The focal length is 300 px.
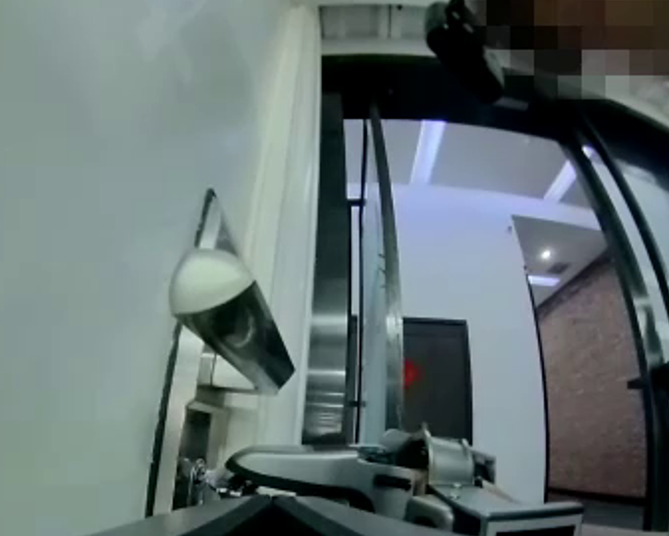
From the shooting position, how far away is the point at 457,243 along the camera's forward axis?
151.10 inches

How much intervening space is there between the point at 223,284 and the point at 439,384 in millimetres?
3347

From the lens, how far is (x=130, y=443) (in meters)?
0.104

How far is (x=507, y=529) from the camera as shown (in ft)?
0.310

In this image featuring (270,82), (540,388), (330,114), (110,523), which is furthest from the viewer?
(540,388)

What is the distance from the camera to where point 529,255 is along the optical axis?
3911 mm

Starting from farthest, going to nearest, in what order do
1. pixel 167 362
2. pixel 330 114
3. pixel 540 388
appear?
pixel 540 388
pixel 330 114
pixel 167 362

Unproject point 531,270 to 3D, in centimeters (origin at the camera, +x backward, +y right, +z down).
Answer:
(-380.2, 254.2, -7.4)

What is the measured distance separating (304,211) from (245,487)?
33.2cm

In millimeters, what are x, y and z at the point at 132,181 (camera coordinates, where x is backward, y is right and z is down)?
(-127, -93, -47)

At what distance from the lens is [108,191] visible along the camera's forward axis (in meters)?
0.110

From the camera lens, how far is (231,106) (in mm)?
265

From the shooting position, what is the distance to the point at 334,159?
3.372ft

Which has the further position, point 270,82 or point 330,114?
point 330,114

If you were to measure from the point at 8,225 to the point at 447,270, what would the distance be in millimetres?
3844

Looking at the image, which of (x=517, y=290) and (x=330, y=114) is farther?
(x=517, y=290)

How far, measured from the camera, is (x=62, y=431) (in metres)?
0.068

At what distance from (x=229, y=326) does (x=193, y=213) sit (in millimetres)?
137

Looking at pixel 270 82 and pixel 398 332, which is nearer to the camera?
pixel 270 82

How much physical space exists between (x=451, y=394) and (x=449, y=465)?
10.669 feet

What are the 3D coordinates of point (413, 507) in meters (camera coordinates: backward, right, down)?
(-0.123, 0.047, 0.117)

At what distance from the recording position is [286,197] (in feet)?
1.138

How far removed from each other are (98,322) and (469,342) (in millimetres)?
3621
